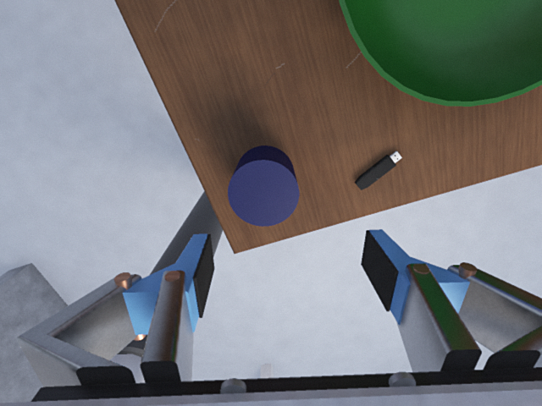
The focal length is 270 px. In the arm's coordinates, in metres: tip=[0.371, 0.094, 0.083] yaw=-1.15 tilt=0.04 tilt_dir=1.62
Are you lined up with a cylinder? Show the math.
Cylinder: pixel (263, 187)
Going straight down, the gripper lands at: (282, 187)
Error right in the image ≈ -0.013 m
Error up in the image ≈ 0.000 m
Image right, in the arm's axes = (cos(yaw), sin(yaw)) = (cos(-1.15), sin(-1.15)) = (0.408, -0.913)
Image up, in the arm's axes = (-sin(yaw), cos(yaw)) = (0.913, 0.408)
Move = error right × image right + error up × image up = -0.013 × (0.408, -0.913) + 0.000 × (0.913, 0.408) = (-0.005, 0.012) m
Goal = tip + move = (0.371, 0.094) + (-0.005, 0.012) = (0.366, 0.106) m
Length of the move = √((-0.005)² + 0.012²) = 0.013 m
Lined up (within 0.02 m)? 0.013 < 0.02, so yes
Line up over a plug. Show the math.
Plug: pixel (378, 170)
Going straight down, the gripper lands at: (282, 187)
Error right in the image ≈ 0.082 m
Error up in the image ≈ -0.001 m
Image right, in the arm's axes = (cos(yaw), sin(yaw)) = (cos(-1.15), sin(-1.15)) = (0.408, -0.913)
Image up, in the arm's axes = (-sin(yaw), cos(yaw)) = (0.913, 0.408)
Move = error right × image right + error up × image up = 0.082 × (0.408, -0.913) + (-0.001) × (0.913, 0.408) = (0.033, -0.075) m
Goal = tip + move = (0.371, 0.094) + (0.033, -0.075) = (0.404, 0.019) m
Length of the move = √(0.033² + (-0.075)²) = 0.082 m
Lined up already (within 0.02 m)? 0.082 ≥ 0.02, so no
